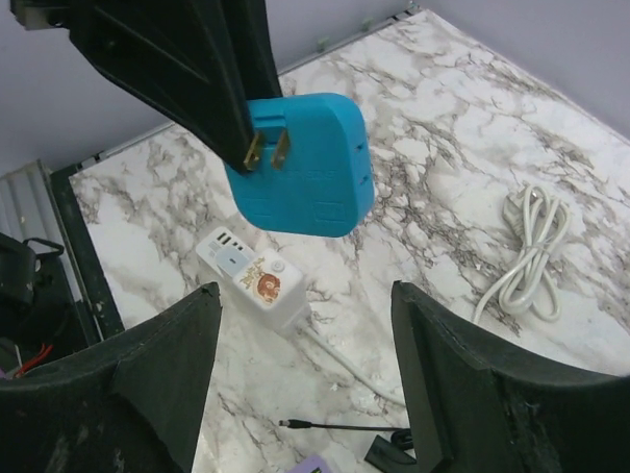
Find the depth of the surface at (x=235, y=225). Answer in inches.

22

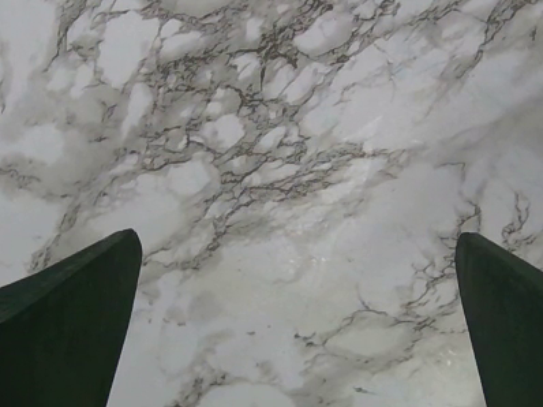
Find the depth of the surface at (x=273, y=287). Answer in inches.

14

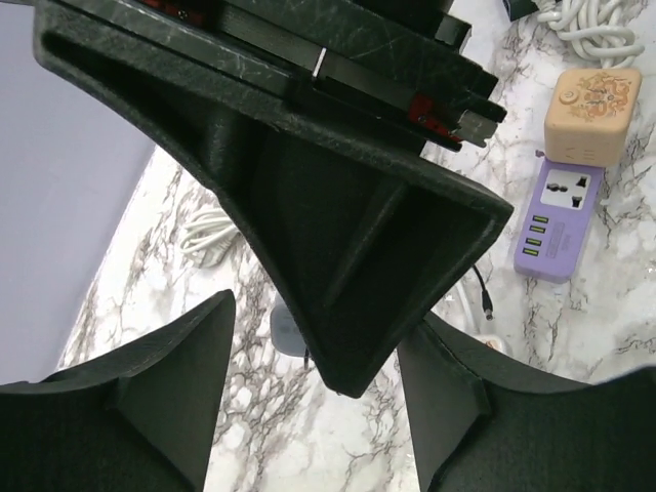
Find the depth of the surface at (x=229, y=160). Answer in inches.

3

